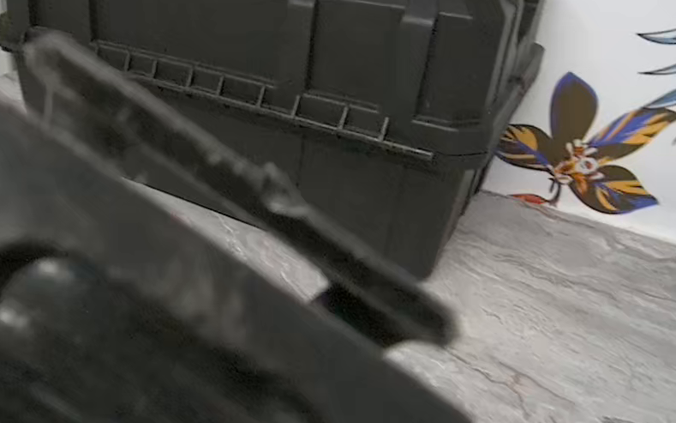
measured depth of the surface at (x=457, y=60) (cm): 35
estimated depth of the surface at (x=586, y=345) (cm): 40
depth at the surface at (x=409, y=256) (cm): 41
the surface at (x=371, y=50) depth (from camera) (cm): 36
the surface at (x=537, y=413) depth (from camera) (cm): 35
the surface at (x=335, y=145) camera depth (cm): 39
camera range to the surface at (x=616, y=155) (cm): 55
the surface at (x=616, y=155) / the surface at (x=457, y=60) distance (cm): 26
